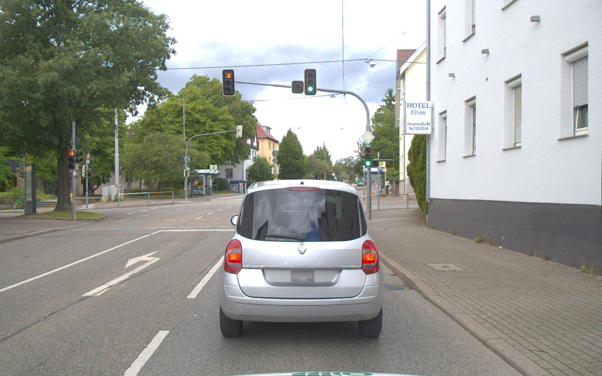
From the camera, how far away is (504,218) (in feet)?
36.5

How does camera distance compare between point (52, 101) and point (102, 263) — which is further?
point (52, 101)

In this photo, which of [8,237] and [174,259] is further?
[8,237]

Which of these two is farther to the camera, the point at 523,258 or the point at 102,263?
the point at 102,263

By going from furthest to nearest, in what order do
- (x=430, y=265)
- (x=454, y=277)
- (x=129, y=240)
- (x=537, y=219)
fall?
(x=129, y=240) > (x=537, y=219) > (x=430, y=265) > (x=454, y=277)

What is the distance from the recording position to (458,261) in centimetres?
948

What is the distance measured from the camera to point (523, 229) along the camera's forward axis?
33.8 ft

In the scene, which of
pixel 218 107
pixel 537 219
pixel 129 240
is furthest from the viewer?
pixel 218 107

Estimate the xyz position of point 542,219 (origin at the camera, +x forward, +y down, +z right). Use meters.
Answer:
(9.54, 0.63, 4.47)

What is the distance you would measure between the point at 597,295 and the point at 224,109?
196 feet

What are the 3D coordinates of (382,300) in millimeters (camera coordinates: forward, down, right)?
(4797, 1043, 725)

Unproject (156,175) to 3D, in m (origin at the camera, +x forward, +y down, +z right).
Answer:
(48.70, -0.86, -14.35)

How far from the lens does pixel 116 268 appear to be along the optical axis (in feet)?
31.5

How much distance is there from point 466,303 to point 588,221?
318 centimetres

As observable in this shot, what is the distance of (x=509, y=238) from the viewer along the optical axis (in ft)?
35.9

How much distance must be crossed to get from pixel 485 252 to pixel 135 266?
6.98m

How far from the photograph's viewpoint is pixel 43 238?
52.3ft

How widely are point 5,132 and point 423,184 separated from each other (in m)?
17.6

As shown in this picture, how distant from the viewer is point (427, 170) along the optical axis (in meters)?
16.9

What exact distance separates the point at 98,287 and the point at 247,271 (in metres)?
4.05

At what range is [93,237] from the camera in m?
15.3

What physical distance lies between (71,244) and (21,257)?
6.82 feet

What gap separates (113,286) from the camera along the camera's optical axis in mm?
7662
